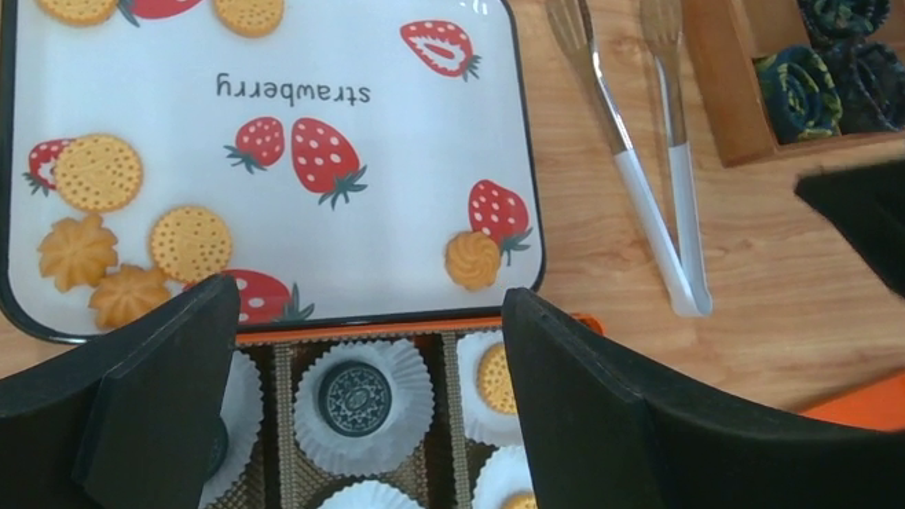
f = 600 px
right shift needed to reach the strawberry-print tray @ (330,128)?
No

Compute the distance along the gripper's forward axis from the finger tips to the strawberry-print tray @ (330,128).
9.2in

